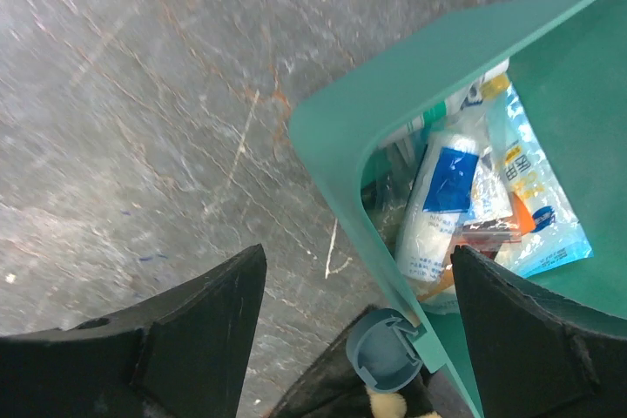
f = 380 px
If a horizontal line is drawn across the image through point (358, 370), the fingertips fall above it.
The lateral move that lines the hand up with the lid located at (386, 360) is 1.4 cm to the right.
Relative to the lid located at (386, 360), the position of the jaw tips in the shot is higher.
